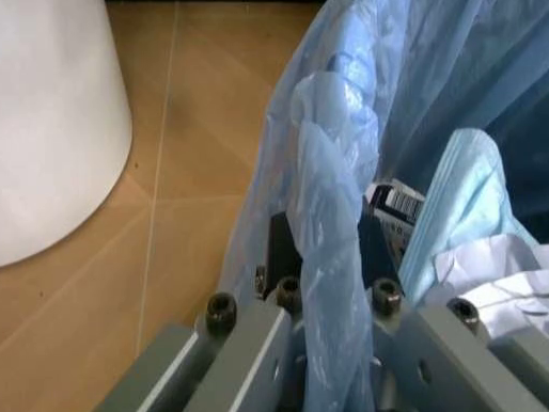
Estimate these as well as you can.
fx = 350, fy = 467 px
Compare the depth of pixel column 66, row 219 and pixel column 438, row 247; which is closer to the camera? Pixel column 438, row 247 is closest.
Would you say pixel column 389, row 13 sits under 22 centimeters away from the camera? Yes.
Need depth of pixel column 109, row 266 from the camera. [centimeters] About 49 centimeters.
